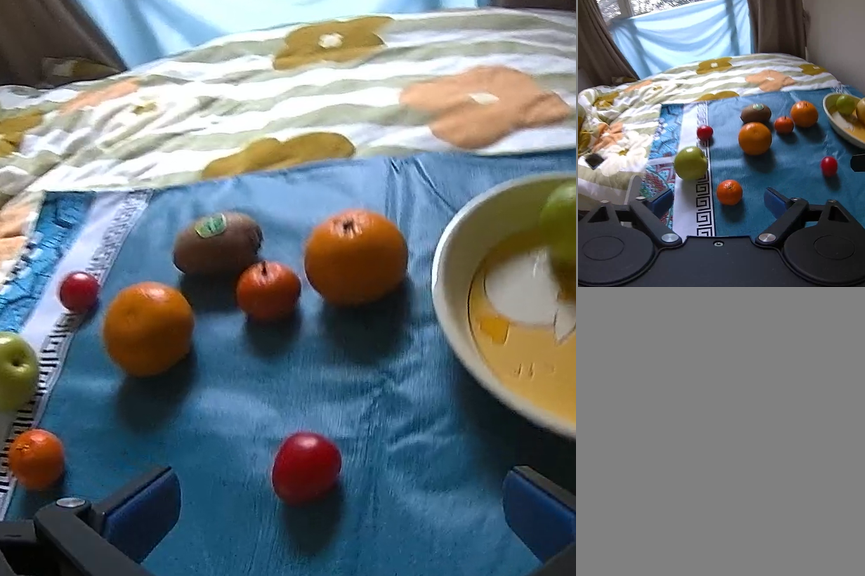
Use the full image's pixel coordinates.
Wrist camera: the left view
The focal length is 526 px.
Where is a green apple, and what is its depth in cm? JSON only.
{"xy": [3, 371], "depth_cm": 29.7}
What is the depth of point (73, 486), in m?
0.279
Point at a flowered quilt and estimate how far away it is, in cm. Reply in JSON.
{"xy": [331, 92], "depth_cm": 92.2}
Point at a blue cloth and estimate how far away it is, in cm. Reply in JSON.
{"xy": [402, 408], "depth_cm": 26.9}
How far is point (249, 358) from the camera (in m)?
0.314
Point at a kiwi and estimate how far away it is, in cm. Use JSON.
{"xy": [219, 243], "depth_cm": 34.2}
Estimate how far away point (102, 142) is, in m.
0.999
